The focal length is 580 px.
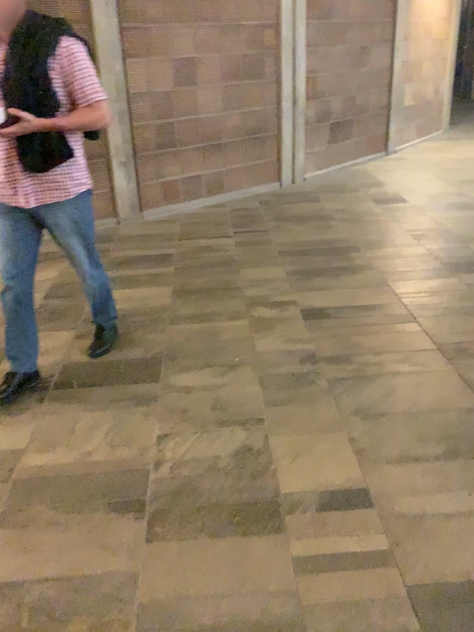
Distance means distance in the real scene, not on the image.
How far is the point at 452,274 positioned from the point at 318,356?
1.38m

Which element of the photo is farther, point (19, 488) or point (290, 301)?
point (290, 301)

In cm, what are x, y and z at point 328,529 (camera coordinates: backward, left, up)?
(-186, -29, -68)

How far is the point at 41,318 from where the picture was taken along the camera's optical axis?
330 centimetres

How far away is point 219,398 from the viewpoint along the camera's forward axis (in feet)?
8.42

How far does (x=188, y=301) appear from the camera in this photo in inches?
138

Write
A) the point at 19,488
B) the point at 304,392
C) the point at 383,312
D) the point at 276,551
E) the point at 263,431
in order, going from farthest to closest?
the point at 383,312 > the point at 304,392 > the point at 263,431 > the point at 19,488 > the point at 276,551

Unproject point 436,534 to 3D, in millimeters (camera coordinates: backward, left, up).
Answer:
(-1827, -617, -679)

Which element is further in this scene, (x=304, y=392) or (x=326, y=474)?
(x=304, y=392)

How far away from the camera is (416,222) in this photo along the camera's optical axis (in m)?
4.80

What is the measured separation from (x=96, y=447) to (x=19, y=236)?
97cm

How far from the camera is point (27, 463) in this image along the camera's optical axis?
221 cm

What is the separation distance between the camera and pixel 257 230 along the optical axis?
4.75m

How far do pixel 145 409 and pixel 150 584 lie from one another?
0.91 metres

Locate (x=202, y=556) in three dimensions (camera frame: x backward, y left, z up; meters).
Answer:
(-1.79, 0.10, -0.73)

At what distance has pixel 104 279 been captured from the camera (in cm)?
285

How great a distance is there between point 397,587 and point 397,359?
1.32 meters

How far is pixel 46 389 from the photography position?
2.69 meters

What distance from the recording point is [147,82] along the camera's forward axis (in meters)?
4.89

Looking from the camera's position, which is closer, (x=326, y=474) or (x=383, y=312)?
(x=326, y=474)

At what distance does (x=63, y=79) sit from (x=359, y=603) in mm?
2103

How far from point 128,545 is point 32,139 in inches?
63.0

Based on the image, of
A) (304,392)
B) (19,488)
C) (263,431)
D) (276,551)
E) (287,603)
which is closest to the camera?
(287,603)
